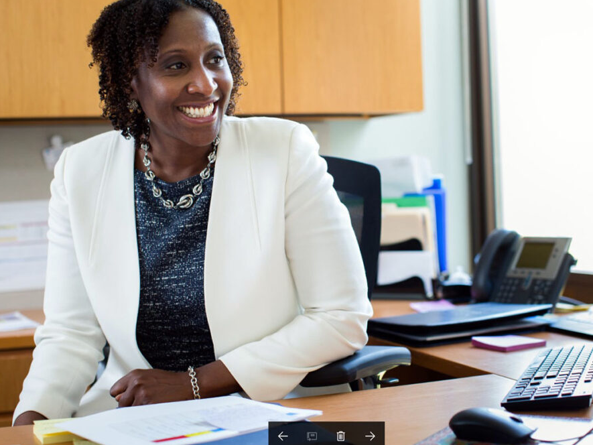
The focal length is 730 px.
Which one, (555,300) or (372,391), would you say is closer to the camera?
(372,391)

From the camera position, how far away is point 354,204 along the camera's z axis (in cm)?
169

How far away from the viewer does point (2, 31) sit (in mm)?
2186

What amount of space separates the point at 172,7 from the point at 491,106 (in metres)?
1.73

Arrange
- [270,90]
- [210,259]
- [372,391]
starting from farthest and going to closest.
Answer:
[270,90] > [210,259] > [372,391]

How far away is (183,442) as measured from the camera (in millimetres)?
870

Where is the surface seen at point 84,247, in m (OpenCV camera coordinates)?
(-0.42, 0.05, 1.46)

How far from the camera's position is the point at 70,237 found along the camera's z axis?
1519 mm

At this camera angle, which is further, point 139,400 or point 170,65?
point 170,65

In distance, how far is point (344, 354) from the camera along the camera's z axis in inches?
53.0

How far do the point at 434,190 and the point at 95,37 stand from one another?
4.70ft

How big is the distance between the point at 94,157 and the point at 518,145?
176cm

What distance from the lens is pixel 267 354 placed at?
1.31 meters

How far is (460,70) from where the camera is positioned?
2982 mm

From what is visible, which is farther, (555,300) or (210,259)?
(555,300)

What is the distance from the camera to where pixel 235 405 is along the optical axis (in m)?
1.03

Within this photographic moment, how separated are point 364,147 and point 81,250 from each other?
1617 millimetres

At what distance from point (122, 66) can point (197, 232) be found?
1.32ft

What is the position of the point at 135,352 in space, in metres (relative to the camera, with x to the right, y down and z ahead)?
(-0.32, 0.26, 1.46)

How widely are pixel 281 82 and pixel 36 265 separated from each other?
104cm

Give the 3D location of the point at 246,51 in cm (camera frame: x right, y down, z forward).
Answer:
(-16, -55, 237)

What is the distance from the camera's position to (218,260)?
1.40 m

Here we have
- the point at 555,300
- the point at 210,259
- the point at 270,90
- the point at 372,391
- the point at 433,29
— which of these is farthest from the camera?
the point at 433,29
